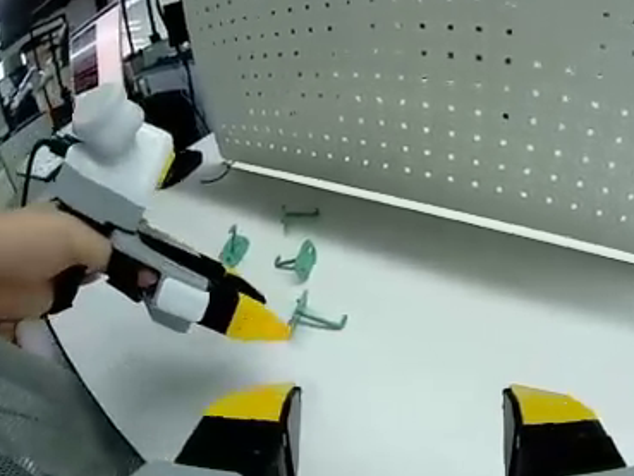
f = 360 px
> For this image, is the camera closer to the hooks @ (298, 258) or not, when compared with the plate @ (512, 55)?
No.
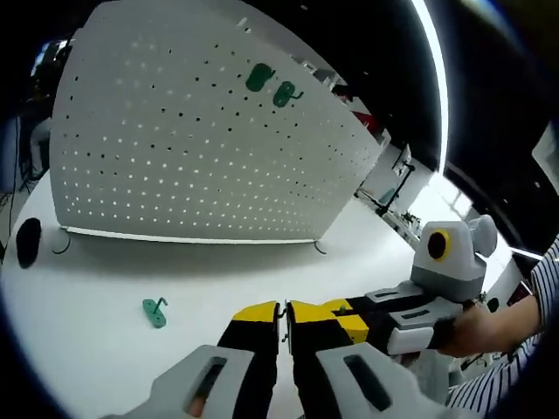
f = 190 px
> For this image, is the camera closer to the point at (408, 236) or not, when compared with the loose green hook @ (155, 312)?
No.
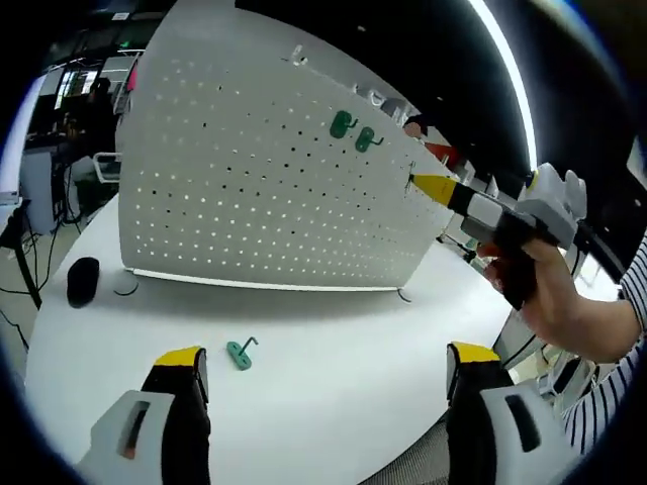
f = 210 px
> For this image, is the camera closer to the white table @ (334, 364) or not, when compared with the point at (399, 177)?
Yes.
